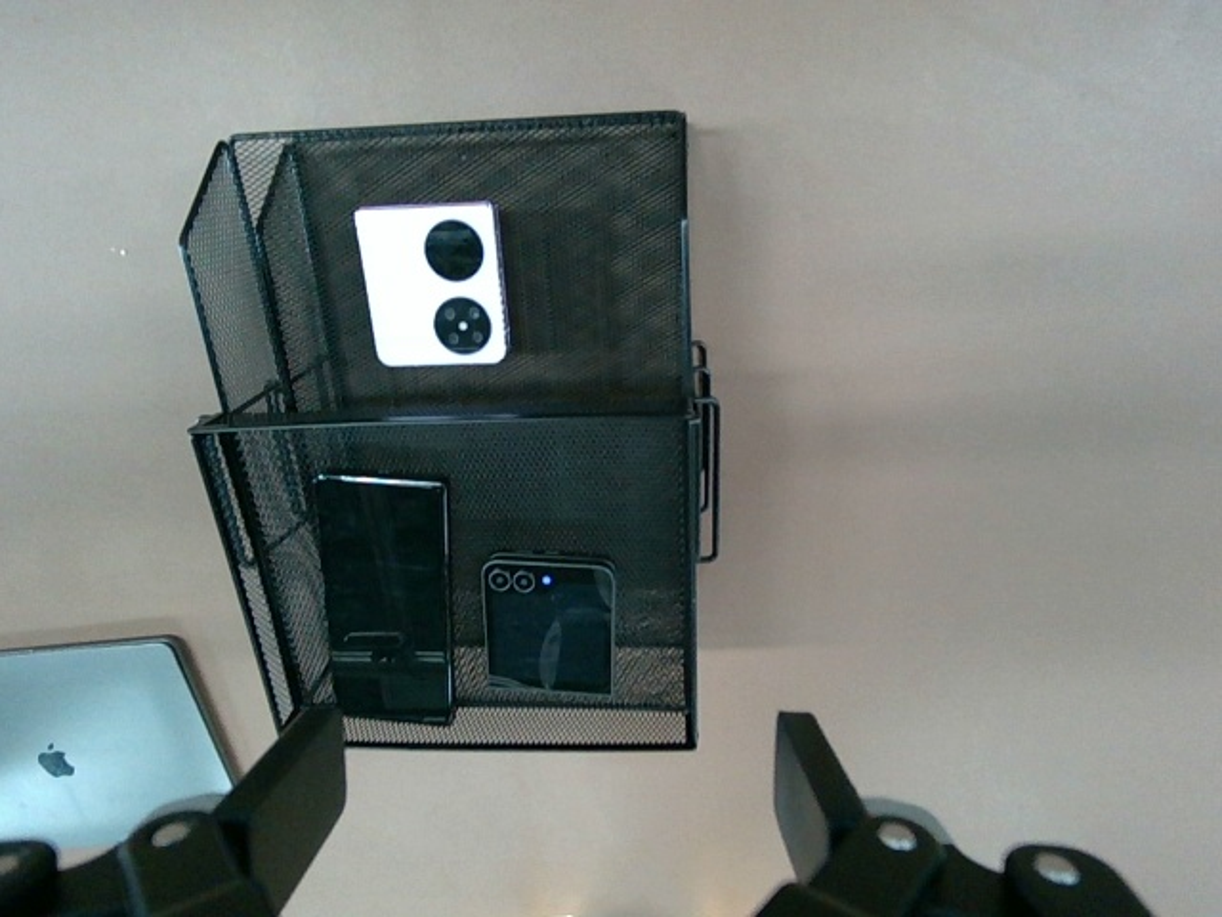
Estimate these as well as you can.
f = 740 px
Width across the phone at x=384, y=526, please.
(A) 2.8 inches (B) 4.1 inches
A
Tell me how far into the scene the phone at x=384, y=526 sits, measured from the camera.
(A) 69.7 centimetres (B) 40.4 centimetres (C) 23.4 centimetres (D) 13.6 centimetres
B
